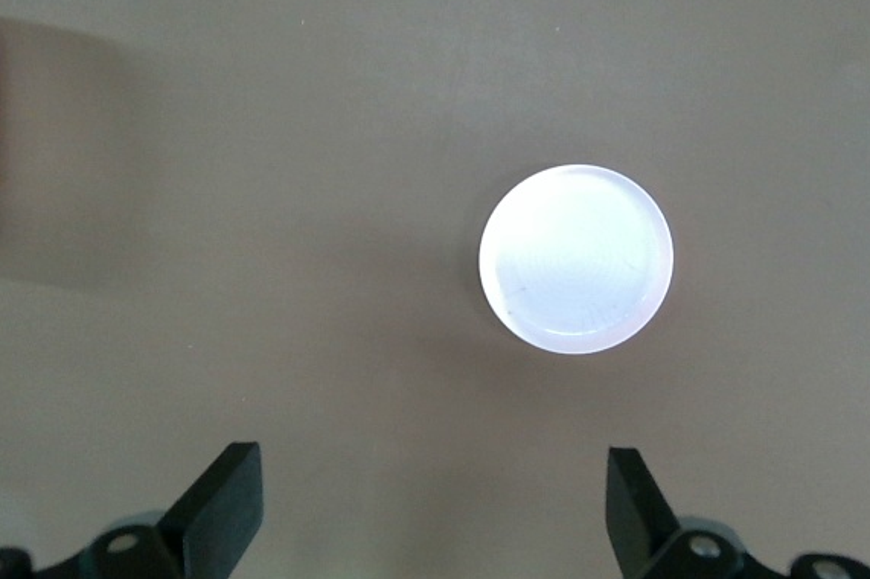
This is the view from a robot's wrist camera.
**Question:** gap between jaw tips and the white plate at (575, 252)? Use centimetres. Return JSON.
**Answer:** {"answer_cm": 42.6}

